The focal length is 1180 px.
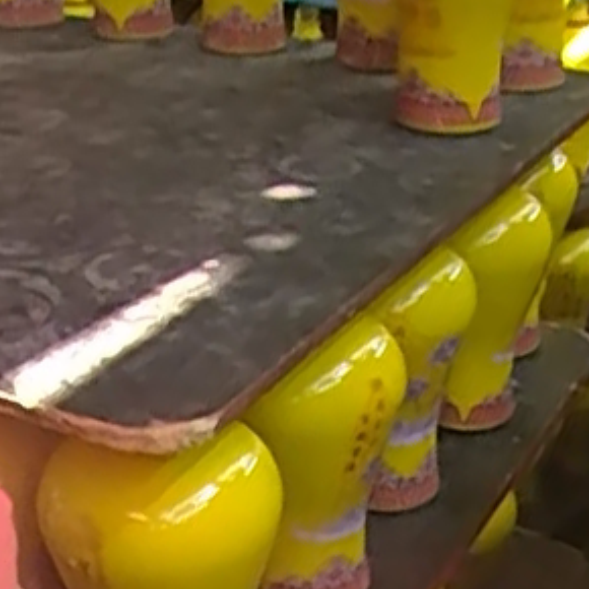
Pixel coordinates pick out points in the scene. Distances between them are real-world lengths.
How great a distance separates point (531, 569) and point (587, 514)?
21.42 inches

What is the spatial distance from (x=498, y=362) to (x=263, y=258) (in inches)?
12.31

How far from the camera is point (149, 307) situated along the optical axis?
509 millimetres

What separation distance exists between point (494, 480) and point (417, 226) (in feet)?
0.863

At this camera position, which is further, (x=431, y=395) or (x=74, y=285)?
(x=431, y=395)

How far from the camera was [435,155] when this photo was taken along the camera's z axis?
69.0 centimetres

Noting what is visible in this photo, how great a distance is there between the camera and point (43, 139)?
72.3 centimetres

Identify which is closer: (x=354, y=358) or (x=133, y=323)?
(x=133, y=323)

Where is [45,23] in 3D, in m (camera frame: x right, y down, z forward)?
(-0.207, -0.225, 0.988)

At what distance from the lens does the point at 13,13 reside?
1003 millimetres

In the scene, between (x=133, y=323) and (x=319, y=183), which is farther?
(x=319, y=183)

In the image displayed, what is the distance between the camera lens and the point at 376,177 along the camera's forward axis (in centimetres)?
64.8

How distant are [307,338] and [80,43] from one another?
1.692 feet

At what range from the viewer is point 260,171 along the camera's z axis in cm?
66.0

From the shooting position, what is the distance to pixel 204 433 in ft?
1.403

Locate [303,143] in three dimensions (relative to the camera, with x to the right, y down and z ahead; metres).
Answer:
(0.005, -0.090, 0.705)

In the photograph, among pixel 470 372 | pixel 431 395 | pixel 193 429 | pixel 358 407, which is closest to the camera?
pixel 193 429

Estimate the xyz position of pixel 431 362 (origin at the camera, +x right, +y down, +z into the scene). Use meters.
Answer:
(0.081, 0.040, 0.692)

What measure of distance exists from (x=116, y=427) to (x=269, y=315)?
10.2 cm

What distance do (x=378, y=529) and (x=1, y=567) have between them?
0.456m

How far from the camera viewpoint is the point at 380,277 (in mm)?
550

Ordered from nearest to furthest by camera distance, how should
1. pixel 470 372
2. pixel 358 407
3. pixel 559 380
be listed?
pixel 358 407 < pixel 470 372 < pixel 559 380

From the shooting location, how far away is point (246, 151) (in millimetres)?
686
